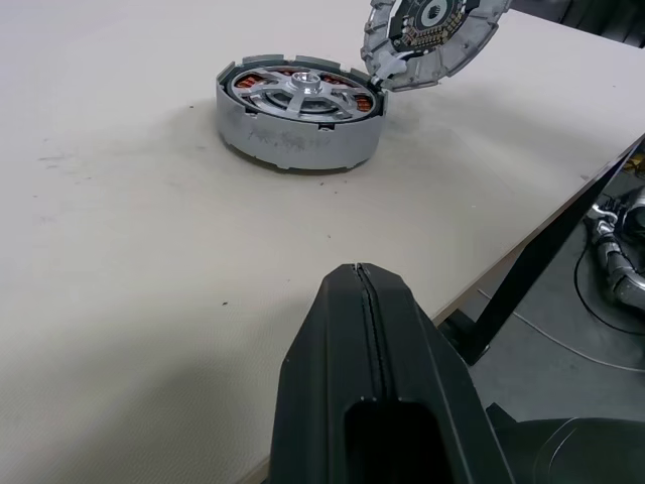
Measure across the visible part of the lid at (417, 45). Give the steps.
Real size ≈ 6.4 cm
Edges: (364, 45), (484, 45)
Size in the image = 484 - 364 = 120 px
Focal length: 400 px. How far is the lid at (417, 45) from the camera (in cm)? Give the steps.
Depth = focal length × real size / size in the image = 400 × 6.4 / 120 = 21.3 cm
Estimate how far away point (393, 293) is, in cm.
7.7
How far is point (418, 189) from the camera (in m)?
0.199
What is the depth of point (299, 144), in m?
0.182
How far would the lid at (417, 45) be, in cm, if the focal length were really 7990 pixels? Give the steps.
Depth = focal length × real size / size in the image = 7990 × 6.4 / 120 = 426.1 cm
